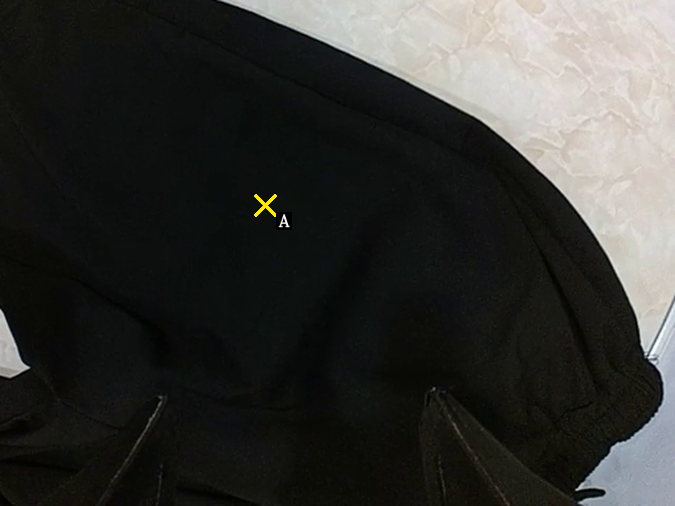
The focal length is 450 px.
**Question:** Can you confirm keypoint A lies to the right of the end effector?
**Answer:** Nope.

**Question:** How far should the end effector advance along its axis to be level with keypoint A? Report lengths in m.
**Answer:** Only counting the approach direction, keypoint A is forward of the fingertip plane by 0.159 m.

